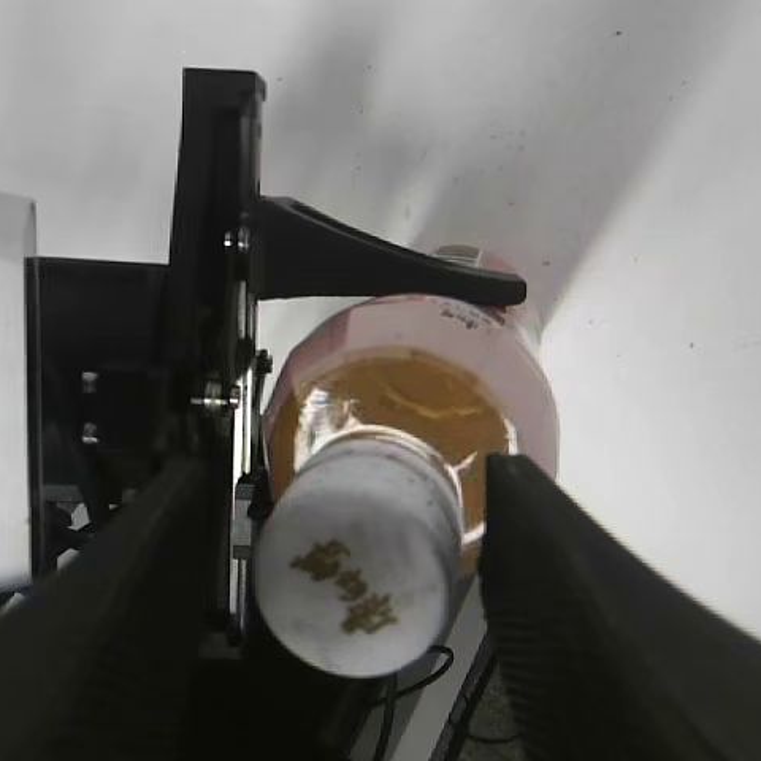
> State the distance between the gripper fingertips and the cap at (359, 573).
1.5 centimeters
